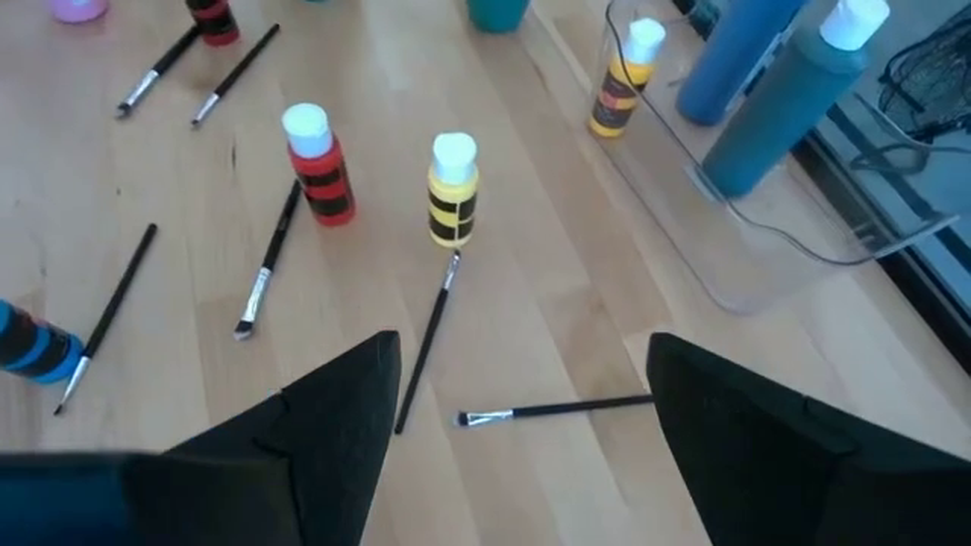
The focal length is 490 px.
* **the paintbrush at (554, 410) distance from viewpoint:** 0.330 m
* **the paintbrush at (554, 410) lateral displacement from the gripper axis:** Right by 0.037 m
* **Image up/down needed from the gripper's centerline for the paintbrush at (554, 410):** Down
